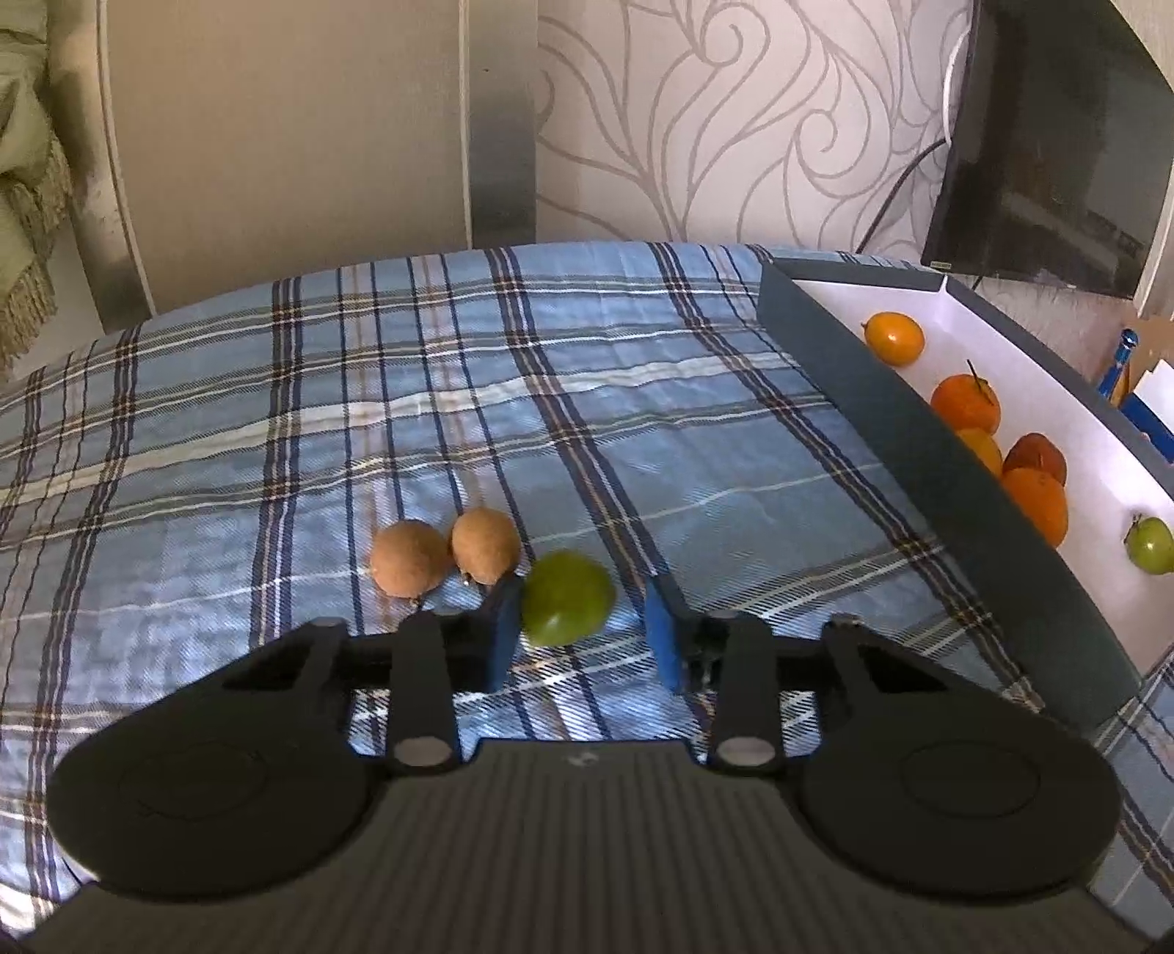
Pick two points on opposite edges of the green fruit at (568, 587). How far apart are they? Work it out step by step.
True span ≈ 2.7 cm
Endpoints: (568, 550), (568, 643)
Span in pixels = 643 − 550 = 93 px
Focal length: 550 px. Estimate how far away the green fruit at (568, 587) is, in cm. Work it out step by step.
Depth = focal length × true span / span in pixels = 550 × 2.7 / 93 = 16.0 cm
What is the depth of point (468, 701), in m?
0.141
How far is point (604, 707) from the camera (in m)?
0.141
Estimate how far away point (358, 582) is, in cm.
16.8
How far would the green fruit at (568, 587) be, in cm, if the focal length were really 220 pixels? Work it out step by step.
Depth = focal length × true span / span in pixels = 220 × 2.7 / 93 = 6.4 cm
